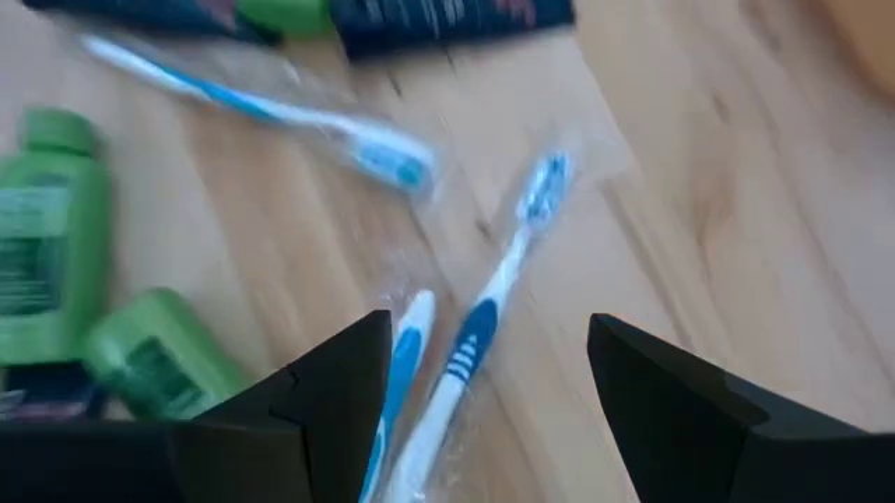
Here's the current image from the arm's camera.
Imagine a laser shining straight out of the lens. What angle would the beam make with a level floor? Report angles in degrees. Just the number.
82
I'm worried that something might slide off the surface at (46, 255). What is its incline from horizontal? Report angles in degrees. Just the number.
13
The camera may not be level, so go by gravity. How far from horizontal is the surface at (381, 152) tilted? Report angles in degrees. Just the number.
5
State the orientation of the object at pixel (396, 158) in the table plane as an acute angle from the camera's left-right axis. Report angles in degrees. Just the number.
24
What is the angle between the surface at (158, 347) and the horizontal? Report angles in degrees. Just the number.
8
